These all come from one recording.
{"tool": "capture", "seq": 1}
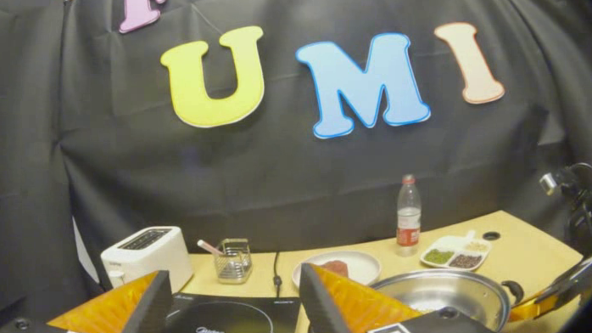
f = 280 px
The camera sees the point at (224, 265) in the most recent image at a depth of 669 millimeters.
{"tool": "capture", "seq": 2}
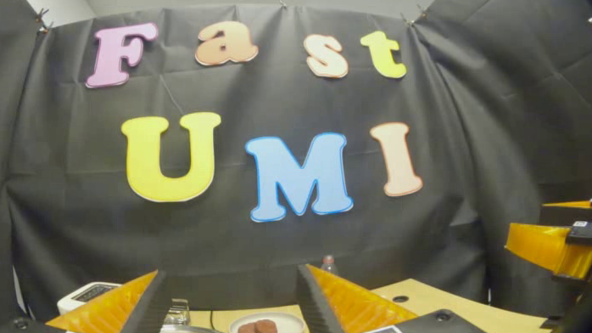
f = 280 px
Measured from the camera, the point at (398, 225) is 1023 millimeters away.
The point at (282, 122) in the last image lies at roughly 982 millimeters from the camera.
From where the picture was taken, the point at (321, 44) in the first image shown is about 762 millimeters away.
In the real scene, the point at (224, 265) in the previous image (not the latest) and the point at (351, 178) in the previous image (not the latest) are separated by 462 millimeters, point to point.
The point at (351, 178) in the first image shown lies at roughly 815 millimeters from the camera.
